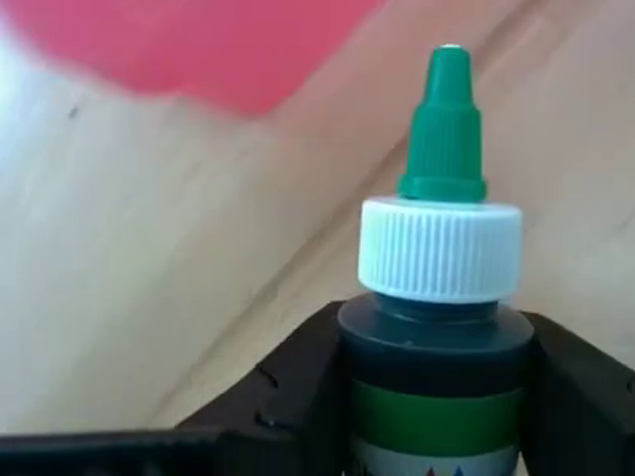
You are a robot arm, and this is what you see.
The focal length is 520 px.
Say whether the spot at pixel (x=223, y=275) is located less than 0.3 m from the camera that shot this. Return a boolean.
True
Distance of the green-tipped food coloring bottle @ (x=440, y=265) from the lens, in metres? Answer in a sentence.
The green-tipped food coloring bottle @ (x=440, y=265) sits 0.080 m from the camera.
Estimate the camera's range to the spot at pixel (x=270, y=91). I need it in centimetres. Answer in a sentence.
The distance from the camera to the spot at pixel (x=270, y=91) is 16.1 cm.
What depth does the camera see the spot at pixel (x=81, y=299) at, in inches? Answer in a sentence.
From the lens, the spot at pixel (x=81, y=299) is about 6.9 in away.
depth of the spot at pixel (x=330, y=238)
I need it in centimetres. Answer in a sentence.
Along the camera's viewing axis, the spot at pixel (x=330, y=238) is 15.3 cm out.
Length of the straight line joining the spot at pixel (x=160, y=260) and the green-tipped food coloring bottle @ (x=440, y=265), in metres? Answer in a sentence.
The distance of the spot at pixel (x=160, y=260) from the green-tipped food coloring bottle @ (x=440, y=265) is about 0.110 m.
